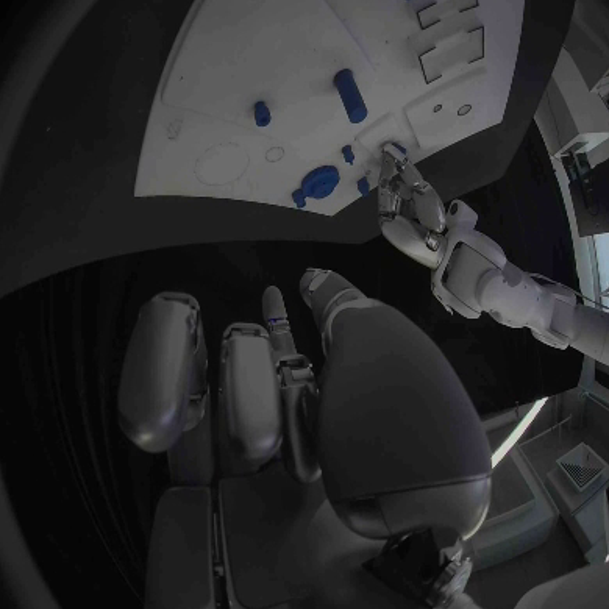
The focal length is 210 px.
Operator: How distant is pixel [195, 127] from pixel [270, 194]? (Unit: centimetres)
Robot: Somewhere around 16.3 cm.
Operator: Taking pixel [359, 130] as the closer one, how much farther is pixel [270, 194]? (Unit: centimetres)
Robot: Something like 7.9 cm.
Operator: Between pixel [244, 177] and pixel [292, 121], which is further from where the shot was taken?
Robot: That's pixel [244, 177].
